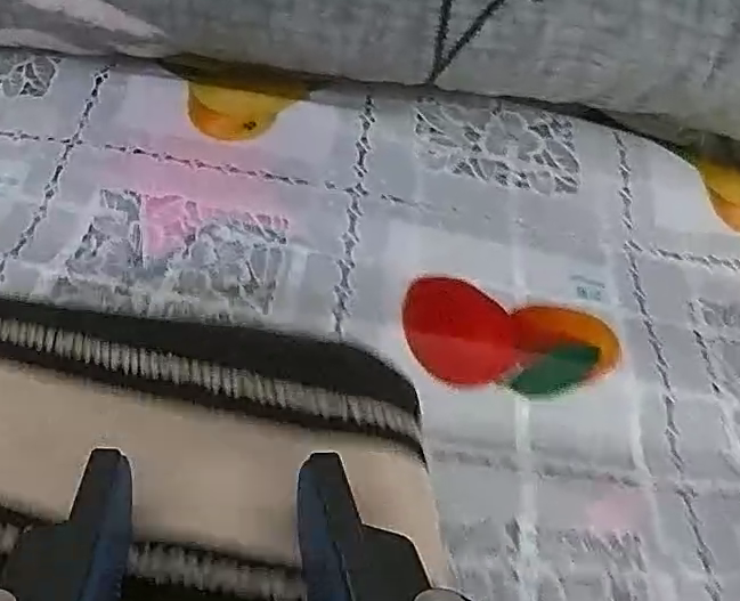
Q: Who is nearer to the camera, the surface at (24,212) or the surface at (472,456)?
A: the surface at (472,456)
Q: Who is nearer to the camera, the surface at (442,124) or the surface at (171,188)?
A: the surface at (171,188)
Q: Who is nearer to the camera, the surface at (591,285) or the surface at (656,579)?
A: the surface at (656,579)
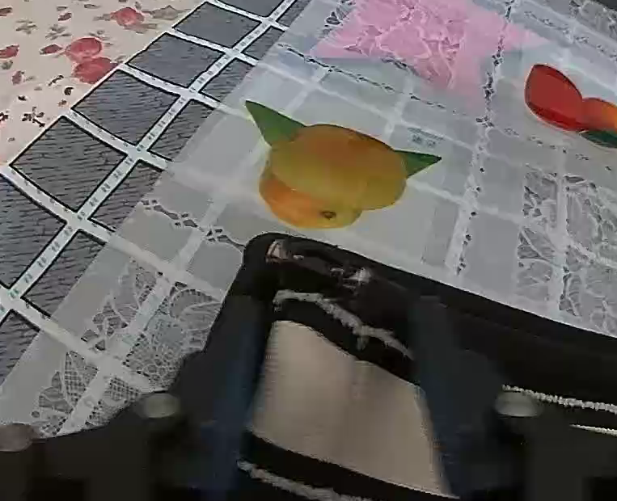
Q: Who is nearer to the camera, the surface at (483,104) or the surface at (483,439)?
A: the surface at (483,439)
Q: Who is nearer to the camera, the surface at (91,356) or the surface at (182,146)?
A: the surface at (91,356)
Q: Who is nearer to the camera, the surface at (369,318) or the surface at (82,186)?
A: the surface at (369,318)
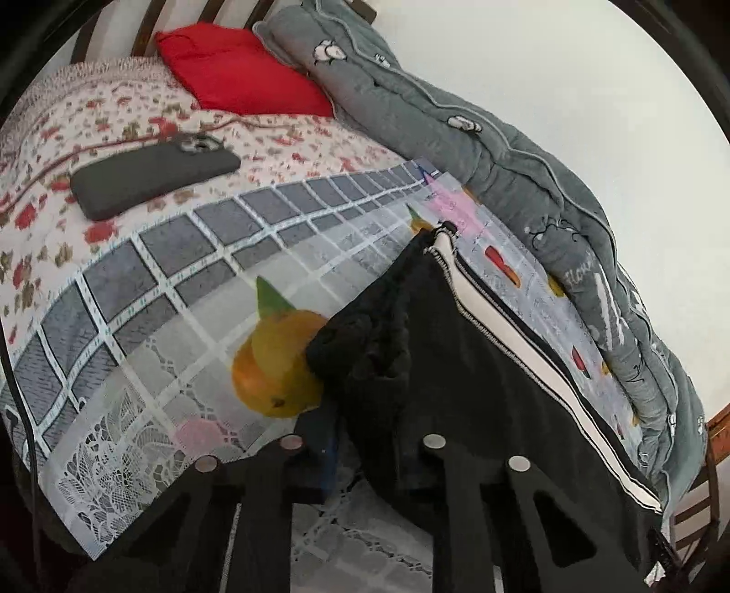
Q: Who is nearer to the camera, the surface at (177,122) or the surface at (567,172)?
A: the surface at (177,122)
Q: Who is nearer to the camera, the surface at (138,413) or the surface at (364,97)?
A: the surface at (138,413)
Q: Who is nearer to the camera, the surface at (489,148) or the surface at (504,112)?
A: the surface at (489,148)
